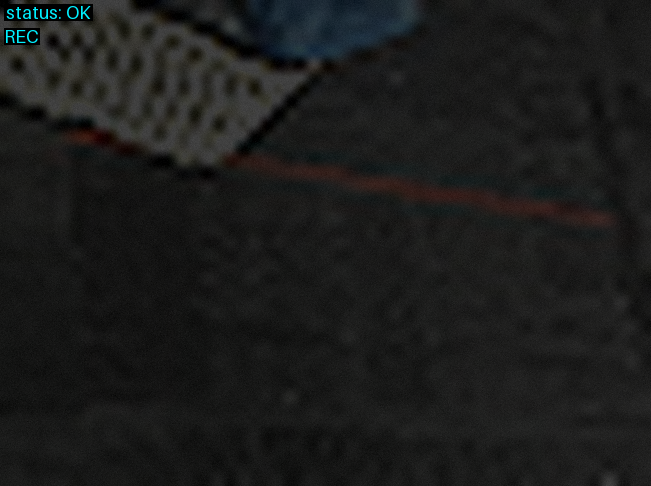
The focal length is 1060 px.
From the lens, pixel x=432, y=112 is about 1146 millimetres away.
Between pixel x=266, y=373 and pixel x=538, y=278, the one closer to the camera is pixel x=266, y=373.
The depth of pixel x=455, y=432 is 995 millimetres.
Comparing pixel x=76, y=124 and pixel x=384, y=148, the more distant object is pixel x=384, y=148.
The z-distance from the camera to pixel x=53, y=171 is 871 millimetres.
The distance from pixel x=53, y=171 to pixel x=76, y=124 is 54 millimetres.
